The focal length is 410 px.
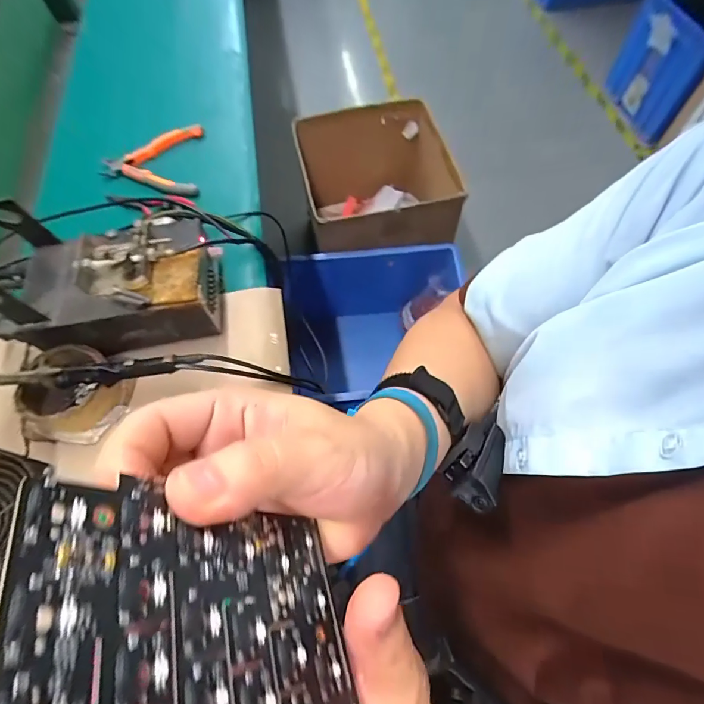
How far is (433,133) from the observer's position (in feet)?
4.308

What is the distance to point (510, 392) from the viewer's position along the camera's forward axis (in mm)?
303

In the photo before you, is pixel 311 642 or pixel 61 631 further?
pixel 311 642

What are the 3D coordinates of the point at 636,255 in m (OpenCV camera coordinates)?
(0.156, -0.053, 0.222)

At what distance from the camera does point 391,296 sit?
1.228 m

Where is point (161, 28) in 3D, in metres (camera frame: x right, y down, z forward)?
(-0.372, -0.632, 0.814)

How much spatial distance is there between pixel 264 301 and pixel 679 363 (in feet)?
1.280

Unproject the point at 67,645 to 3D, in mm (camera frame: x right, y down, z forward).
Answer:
(-63, 65, 91)

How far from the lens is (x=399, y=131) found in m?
1.295

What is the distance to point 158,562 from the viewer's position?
0.391 ft

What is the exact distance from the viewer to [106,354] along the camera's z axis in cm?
44.7

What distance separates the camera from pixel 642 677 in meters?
0.206

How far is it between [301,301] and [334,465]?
1095 mm

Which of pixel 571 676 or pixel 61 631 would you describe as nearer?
pixel 61 631

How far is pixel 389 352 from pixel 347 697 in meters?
1.241

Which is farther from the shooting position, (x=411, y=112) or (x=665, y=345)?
(x=411, y=112)

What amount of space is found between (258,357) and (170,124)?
1.949 feet

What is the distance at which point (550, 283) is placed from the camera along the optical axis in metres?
0.283

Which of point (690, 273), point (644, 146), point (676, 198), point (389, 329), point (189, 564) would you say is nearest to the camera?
point (189, 564)

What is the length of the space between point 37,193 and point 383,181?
1.131m

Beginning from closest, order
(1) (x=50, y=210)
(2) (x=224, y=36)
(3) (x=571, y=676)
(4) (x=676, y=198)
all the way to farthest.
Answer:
1. (4) (x=676, y=198)
2. (3) (x=571, y=676)
3. (1) (x=50, y=210)
4. (2) (x=224, y=36)

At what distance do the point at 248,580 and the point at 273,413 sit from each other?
0.067m

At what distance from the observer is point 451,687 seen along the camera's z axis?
0.253 metres
